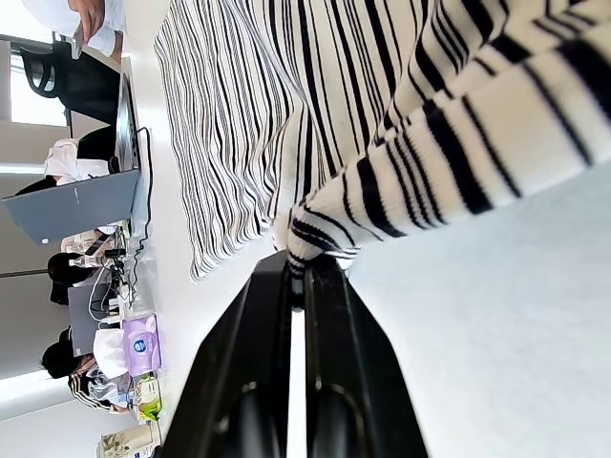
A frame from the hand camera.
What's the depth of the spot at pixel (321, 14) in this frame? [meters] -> 0.14 m.
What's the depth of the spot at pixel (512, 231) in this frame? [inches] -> 4 in.
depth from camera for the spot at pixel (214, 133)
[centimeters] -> 26 cm.
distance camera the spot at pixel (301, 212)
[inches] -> 3 in.
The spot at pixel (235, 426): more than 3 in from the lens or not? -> Nope.
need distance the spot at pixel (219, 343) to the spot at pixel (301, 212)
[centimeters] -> 4 cm.
